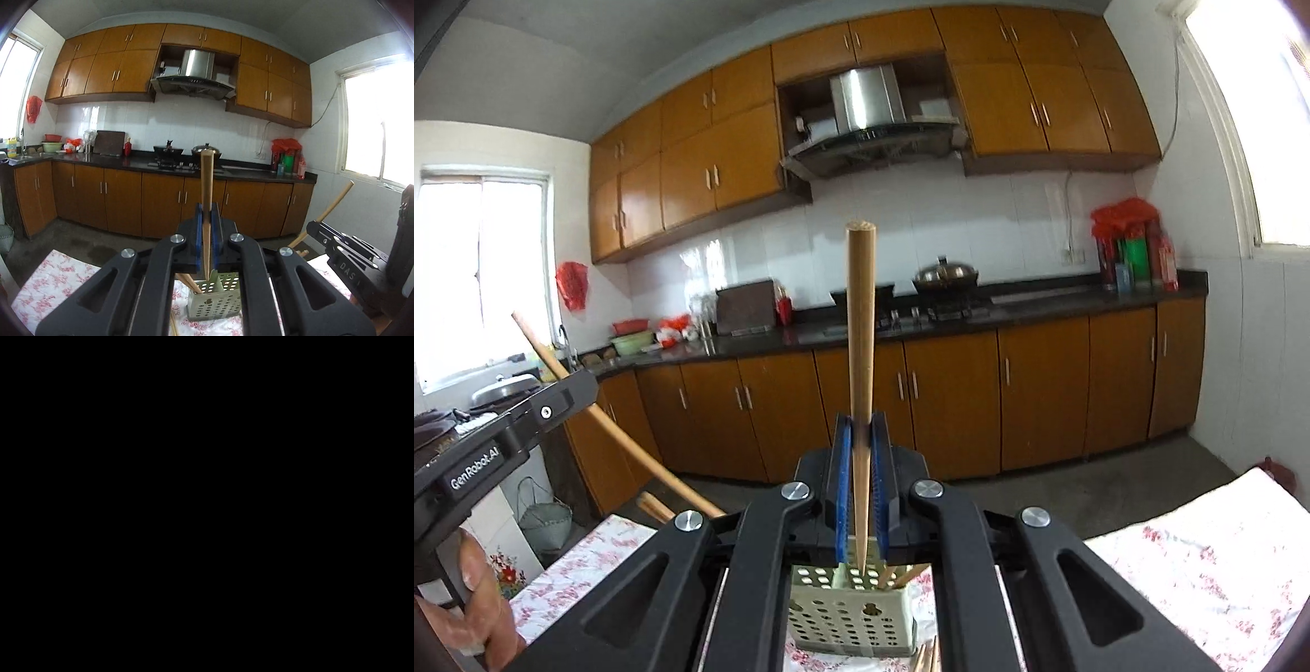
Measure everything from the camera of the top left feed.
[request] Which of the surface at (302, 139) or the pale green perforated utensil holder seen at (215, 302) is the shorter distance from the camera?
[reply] the pale green perforated utensil holder seen at (215, 302)
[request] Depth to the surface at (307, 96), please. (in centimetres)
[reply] 165.5 centimetres
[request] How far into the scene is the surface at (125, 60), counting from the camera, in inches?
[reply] 49.3 inches
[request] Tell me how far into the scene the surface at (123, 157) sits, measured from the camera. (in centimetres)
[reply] 161.2 centimetres
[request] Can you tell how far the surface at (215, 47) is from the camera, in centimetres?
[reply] 138.8 centimetres
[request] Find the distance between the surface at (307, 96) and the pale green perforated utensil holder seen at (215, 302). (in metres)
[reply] 2.313 metres
